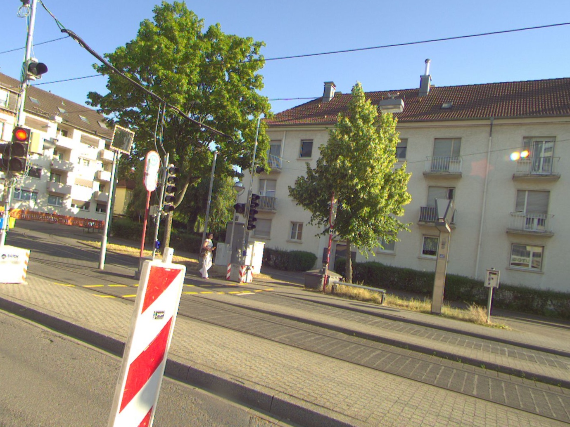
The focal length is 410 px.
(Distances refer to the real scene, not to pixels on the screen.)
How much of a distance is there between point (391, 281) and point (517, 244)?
7488 millimetres

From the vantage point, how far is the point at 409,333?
32.5 feet

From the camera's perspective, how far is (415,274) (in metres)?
21.3

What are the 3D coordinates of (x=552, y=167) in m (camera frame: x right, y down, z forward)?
(14.43, -2.36, 23.26)

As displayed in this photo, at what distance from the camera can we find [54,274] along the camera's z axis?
10094 millimetres

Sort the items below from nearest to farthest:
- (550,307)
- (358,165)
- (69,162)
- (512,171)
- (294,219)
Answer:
(358,165) < (550,307) < (512,171) < (294,219) < (69,162)

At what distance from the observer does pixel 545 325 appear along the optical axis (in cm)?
1696

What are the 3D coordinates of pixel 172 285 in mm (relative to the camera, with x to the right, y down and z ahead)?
(-3256, 2022, 11544)

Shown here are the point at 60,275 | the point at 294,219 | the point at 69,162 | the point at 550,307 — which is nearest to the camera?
the point at 60,275

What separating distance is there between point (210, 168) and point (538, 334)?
14673 millimetres

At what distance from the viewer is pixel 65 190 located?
49301 millimetres

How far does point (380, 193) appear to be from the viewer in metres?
15.6

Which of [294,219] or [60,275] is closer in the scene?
[60,275]

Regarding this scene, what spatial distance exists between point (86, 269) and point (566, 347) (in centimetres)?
1343

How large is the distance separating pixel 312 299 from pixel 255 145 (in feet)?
29.4

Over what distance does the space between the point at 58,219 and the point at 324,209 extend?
38406mm

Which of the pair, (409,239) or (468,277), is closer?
(468,277)

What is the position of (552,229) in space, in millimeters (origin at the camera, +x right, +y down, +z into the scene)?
(13974, 838, 22389)

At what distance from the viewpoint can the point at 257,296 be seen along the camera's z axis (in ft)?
39.8

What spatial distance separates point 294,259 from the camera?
81.7 ft

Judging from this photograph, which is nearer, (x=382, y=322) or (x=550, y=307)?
(x=382, y=322)

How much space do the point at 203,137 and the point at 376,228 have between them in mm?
9250

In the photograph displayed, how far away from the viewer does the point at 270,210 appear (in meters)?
29.5
